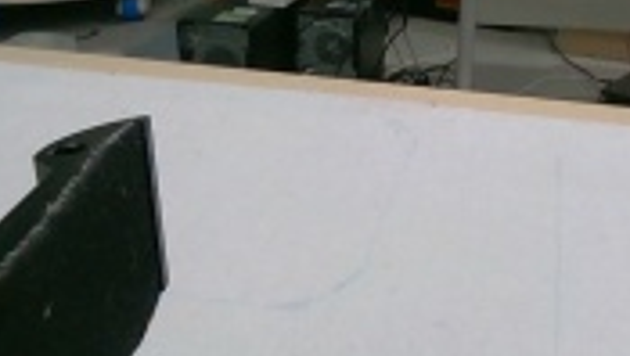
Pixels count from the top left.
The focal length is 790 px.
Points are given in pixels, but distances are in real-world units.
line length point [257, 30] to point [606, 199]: 1.382 m
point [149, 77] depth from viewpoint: 0.488 m
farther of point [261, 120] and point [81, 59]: Point [81, 59]
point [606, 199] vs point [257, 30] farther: Point [257, 30]
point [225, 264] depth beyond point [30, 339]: 0.224 m
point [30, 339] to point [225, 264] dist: 0.225 m
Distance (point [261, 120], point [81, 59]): 0.184 m
